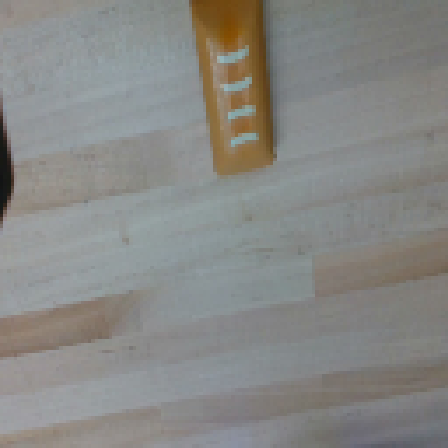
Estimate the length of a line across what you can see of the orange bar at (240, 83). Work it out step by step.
Physical size ≈ 4.4 cm
Edge pixels: (203, 88), (266, 81)
Size in the image = √((266 - 203)² + (88 - 81)²) = 63 px
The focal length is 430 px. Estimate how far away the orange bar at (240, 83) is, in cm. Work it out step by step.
Distance = focal length · physical size / size in the image = 430 · 4.4 / 63 = 30.0 cm
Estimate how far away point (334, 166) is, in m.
0.346
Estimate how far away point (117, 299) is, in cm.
38.9
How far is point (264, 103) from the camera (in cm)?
31.1
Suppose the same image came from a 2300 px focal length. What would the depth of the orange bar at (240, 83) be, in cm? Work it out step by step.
Distance = focal length · physical size / size in the image = 2300 · 4.4 / 63 = 160.6 cm
